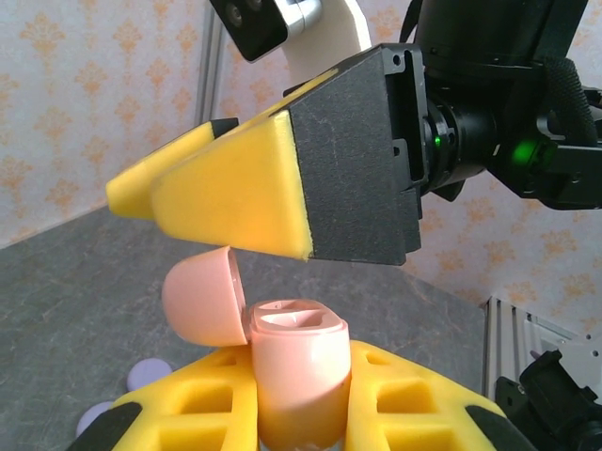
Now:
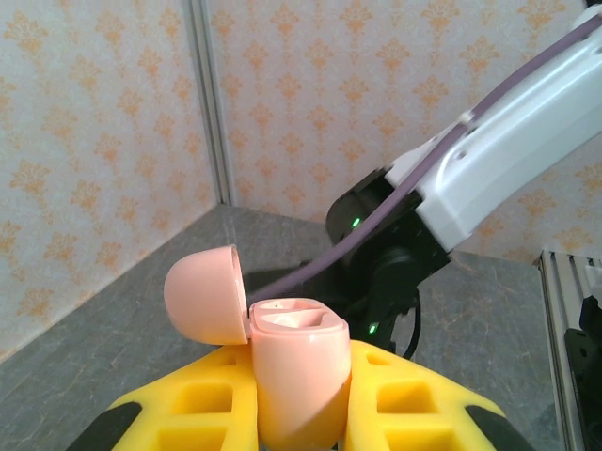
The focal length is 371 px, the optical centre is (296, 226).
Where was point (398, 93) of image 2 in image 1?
hidden
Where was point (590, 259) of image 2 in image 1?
[528, 314]
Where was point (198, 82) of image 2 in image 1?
[204, 37]
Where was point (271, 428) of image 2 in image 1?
moved
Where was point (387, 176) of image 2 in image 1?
moved
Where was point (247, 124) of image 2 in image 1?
[244, 97]
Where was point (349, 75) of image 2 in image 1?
hidden
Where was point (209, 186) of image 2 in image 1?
hidden
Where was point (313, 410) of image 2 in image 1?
moved
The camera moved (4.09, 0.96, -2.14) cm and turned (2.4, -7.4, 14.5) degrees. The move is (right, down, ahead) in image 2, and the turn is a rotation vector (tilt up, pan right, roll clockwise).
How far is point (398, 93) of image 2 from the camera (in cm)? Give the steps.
Match in image 1: hidden, so can't triangulate
Estimated depth ~ 68.3 cm
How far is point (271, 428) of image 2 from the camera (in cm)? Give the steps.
Match in image 1: it moved, so can't triangulate
Estimated depth ~ 6.8 cm
